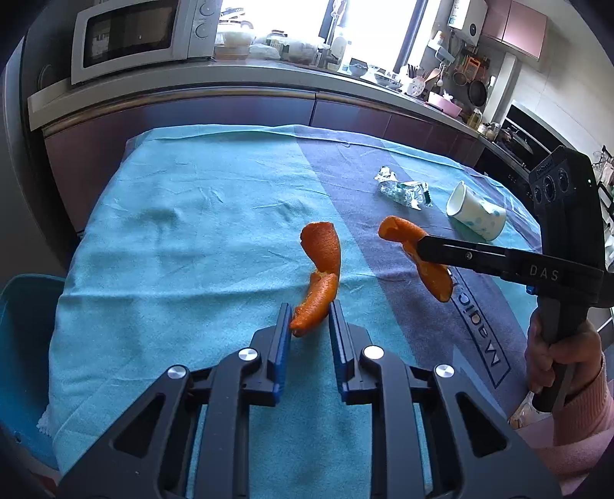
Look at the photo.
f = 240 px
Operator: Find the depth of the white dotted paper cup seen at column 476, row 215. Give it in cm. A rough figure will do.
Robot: 24 cm
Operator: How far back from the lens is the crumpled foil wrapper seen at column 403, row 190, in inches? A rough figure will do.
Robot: 10 in
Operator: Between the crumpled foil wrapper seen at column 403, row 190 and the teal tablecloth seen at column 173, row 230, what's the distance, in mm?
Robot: 239 mm
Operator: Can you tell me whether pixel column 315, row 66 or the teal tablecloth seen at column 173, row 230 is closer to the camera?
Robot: the teal tablecloth seen at column 173, row 230
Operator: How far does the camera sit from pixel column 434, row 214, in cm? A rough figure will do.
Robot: 27 cm
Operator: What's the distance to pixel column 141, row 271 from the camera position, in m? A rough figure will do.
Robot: 0.12 m
